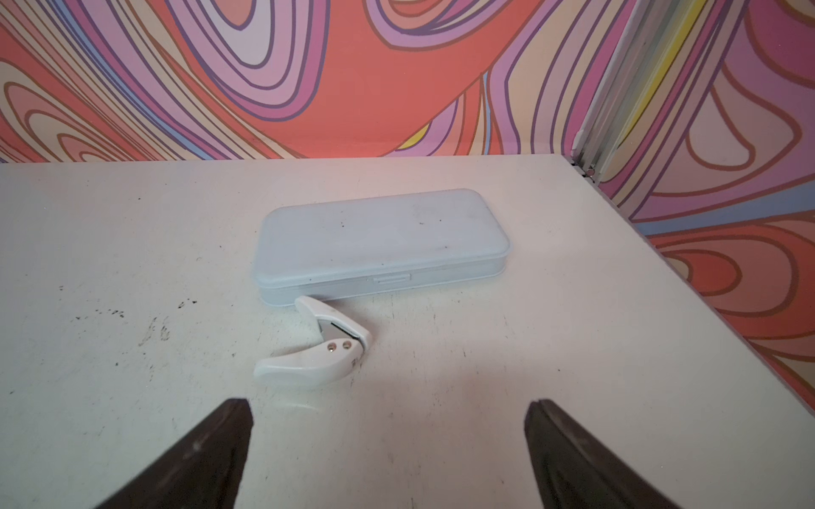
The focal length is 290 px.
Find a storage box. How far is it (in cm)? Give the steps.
Location: (352, 248)
Opposite edges: (254, 260), (502, 229)
Apparent size = sqrt((502 - 254)^2 + (260 - 229)^2) = 250 px
Actual size ≈ 19.9 cm
Distance = focal length * actual size / apparent size = 290 * 19.9 / 250 = 23.1 cm
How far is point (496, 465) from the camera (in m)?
0.150
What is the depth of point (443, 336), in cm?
20.1
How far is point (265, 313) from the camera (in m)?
0.212
